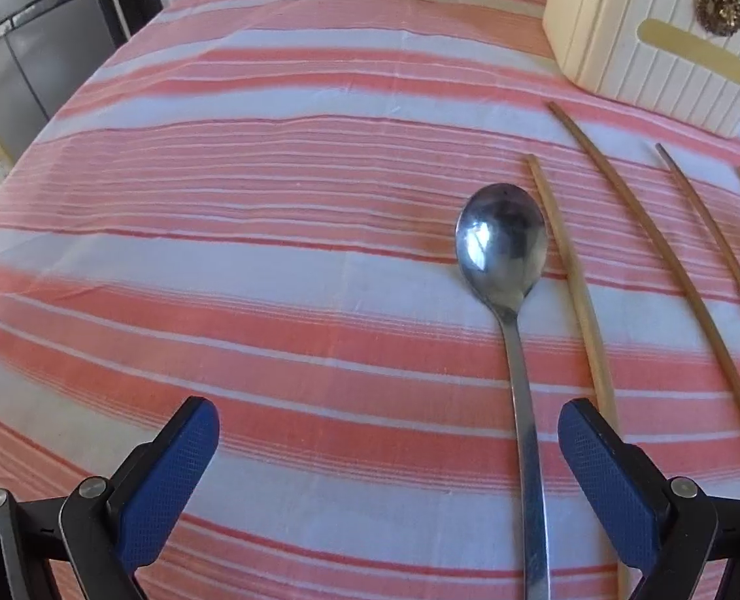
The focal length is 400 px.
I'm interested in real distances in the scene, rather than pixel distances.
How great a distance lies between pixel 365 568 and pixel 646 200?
0.20m

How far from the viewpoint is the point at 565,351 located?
0.13 meters

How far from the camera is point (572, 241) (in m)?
0.15

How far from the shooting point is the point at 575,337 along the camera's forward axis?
0.438 ft

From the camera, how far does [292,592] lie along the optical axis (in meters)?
0.10

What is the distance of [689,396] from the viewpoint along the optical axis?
0.12 m

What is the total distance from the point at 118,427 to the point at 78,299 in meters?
0.07

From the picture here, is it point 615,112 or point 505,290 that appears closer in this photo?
point 505,290

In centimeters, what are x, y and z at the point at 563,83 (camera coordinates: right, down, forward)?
(12.2, -13.8, 20.9)

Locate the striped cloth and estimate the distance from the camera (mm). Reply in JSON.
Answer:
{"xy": [261, 259], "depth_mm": 155}

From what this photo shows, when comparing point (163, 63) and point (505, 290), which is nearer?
point (505, 290)

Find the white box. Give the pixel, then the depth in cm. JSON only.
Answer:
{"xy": [666, 44], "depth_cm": 15.4}

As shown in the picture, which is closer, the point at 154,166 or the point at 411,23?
the point at 154,166

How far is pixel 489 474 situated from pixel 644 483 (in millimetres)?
55

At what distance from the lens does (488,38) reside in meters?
0.23

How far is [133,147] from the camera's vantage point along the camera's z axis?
0.20 m

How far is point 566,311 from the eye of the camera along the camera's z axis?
0.14m

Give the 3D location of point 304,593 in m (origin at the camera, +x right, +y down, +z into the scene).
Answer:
(-0.021, 0.089, 0.098)

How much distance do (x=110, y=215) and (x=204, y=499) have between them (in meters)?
0.14
